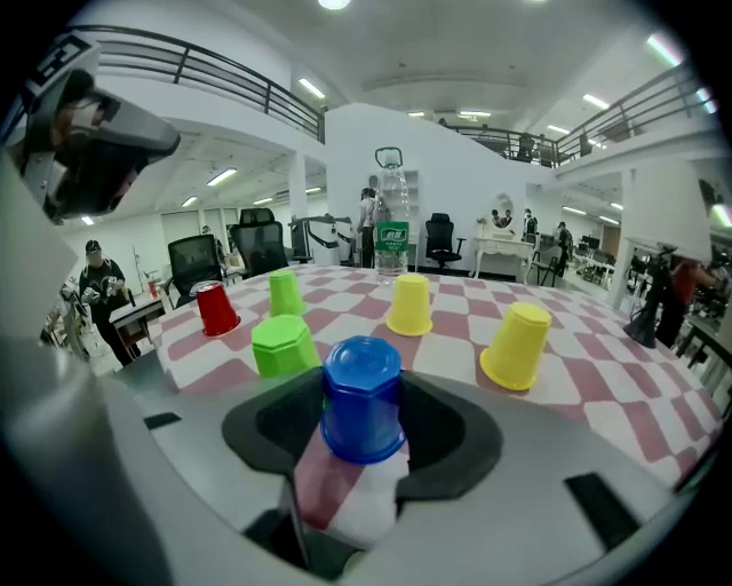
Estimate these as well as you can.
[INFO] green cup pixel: (281, 345)
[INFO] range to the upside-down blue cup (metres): 0.07
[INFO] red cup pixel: (214, 308)
